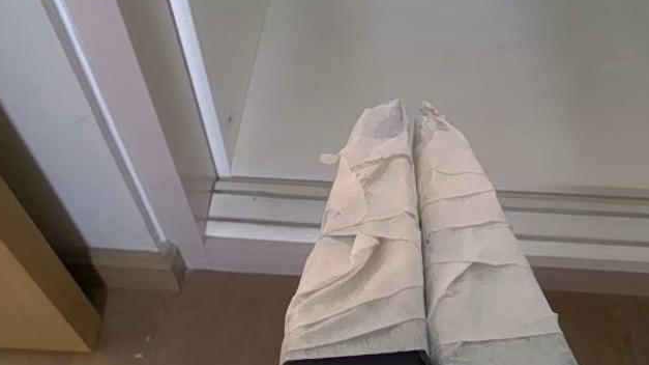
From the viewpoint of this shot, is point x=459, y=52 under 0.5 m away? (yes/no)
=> no
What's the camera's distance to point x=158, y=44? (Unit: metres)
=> Roughly 0.637 m.
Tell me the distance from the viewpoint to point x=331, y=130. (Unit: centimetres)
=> 90.8 cm or so.
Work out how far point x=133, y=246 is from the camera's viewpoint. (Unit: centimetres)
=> That's 80.3 cm.
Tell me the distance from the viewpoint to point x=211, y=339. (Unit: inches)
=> It's about 32.5 in away.
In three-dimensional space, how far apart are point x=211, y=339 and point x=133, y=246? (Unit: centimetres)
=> Best guess: 14.6 cm.
